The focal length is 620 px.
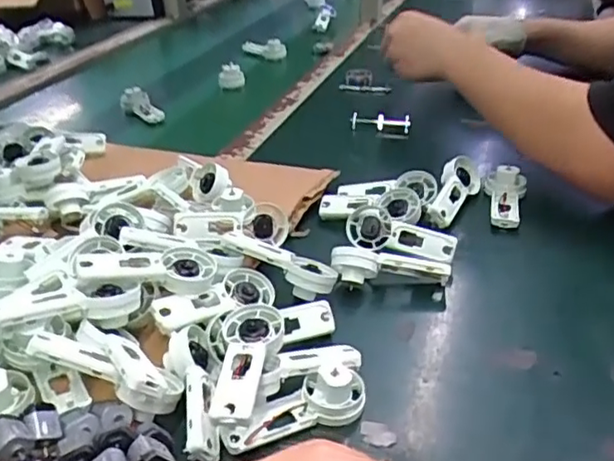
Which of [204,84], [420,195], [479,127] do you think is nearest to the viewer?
[420,195]

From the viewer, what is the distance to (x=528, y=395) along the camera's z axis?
39.7cm

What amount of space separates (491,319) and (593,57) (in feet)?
1.97

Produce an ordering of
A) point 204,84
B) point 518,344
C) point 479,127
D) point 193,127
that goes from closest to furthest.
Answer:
point 518,344 < point 479,127 < point 204,84 < point 193,127

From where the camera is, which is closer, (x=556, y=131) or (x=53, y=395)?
(x=53, y=395)

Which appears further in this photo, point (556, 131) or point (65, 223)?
point (556, 131)

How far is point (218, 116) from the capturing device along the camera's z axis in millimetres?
1274

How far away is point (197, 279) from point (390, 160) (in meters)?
0.42

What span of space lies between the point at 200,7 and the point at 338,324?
1.03 meters

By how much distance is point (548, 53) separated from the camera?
0.81 metres

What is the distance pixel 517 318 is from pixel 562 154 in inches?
16.71

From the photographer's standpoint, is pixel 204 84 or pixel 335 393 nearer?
pixel 335 393

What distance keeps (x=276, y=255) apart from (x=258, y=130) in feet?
1.01

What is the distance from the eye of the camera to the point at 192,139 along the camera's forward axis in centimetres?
139.7

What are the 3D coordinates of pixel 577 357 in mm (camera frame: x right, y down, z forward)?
(185, 87, 422)

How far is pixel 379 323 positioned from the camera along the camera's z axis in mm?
473

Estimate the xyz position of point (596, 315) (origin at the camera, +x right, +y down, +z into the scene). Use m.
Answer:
(0.217, 0.064, 0.463)

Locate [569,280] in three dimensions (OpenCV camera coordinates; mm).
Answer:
(210, 40, 493)

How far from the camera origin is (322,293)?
18.29 inches

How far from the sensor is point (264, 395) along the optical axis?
1.239 ft

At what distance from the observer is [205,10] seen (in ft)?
4.29

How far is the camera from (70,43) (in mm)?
1078

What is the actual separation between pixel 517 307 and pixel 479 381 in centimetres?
8.6
